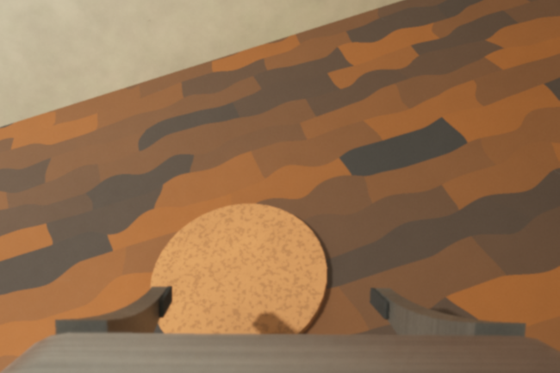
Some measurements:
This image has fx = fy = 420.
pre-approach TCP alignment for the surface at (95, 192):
Left: 4 in, up: 1 in.
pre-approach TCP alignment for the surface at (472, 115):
Right: 5 in, up: 3 in.
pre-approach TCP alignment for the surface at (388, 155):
Right: 3 in, up: 2 in.
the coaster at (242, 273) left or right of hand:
Left.
